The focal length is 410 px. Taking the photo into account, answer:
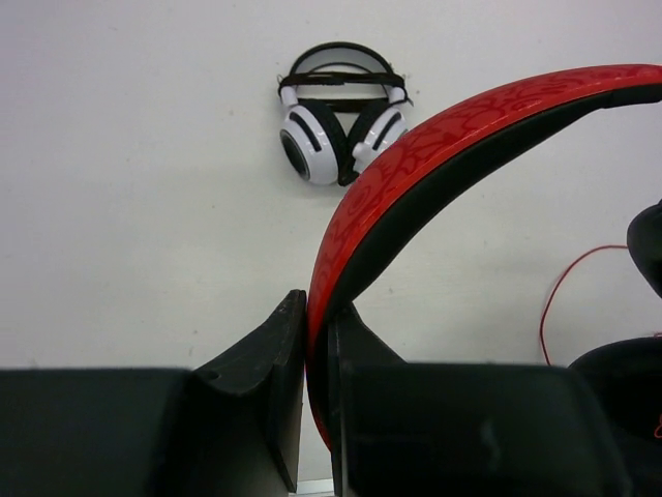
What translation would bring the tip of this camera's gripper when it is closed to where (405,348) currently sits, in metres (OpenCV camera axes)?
(0.094, 0.099, 0.344)

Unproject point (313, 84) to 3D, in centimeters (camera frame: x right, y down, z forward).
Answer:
(-2.4, -20.7, 49.4)

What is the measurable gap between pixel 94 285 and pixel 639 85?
1.708 ft

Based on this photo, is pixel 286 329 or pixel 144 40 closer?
pixel 286 329

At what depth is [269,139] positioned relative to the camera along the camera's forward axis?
0.53 meters

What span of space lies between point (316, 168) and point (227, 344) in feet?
0.75

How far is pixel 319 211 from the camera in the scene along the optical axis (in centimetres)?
51.7

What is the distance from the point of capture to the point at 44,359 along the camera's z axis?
448 millimetres

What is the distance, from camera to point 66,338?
0.46 metres

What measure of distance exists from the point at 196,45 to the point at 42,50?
0.637 ft

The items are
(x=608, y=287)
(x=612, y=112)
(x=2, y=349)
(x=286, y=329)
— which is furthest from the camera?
(x=612, y=112)

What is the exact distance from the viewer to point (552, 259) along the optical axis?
537mm

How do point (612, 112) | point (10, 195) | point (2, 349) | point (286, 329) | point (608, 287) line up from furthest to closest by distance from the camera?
point (612, 112), point (608, 287), point (10, 195), point (2, 349), point (286, 329)

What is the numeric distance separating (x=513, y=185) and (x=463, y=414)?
583 mm

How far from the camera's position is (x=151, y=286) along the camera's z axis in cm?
47.7

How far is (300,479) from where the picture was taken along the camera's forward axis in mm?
452

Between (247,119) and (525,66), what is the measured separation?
0.42 metres

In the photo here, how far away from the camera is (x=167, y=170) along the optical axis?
1.665ft

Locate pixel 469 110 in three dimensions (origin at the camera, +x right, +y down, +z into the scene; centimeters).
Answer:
(3.4, -3.6, 10.0)

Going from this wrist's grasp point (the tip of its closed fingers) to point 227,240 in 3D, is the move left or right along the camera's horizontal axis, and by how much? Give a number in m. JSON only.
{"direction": "left", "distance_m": 0.125}

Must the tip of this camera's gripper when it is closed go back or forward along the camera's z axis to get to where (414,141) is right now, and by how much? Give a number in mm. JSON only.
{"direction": "back", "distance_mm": 47}

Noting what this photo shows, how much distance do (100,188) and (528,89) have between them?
20.44 inches

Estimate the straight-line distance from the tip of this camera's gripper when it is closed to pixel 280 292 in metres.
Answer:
0.35

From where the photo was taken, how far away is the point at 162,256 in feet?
1.59

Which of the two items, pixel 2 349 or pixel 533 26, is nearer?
pixel 2 349

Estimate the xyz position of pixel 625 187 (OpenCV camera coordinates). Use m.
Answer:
(0.417, -0.094, 0.572)

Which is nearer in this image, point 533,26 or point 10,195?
point 10,195
